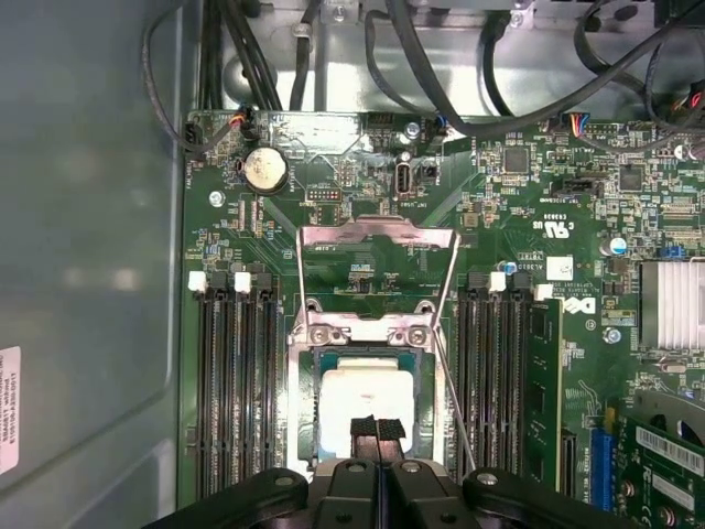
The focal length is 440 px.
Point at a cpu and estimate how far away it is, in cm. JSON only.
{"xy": [355, 399], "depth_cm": 20.5}
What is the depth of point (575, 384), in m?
0.215
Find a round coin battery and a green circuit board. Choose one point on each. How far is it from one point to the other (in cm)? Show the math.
Round coin battery: at (266, 170), depth ≈ 20.8 cm
Green circuit board: at (331, 149), depth ≈ 21.5 cm
Offset across the image ≈ 3.3 cm
Depth offset = 21.5 - 20.8 = 0.7 cm
Total distance = sqrt(offset across the image^2 + depth offset^2) = sqrt(3.3^2 + 0.7^2) = 3.4 cm
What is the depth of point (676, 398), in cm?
16.9
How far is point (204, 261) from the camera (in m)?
0.213
